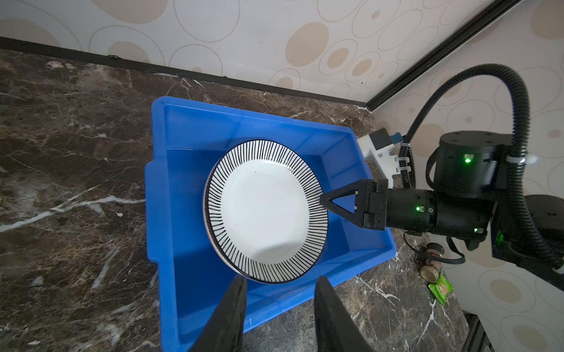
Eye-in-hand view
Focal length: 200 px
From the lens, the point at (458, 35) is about 564 millimetres away.
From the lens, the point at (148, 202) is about 183 millimetres away.
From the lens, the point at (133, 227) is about 249 millimetres away.
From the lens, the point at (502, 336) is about 570 millimetres away.
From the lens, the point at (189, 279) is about 257 millimetres away.
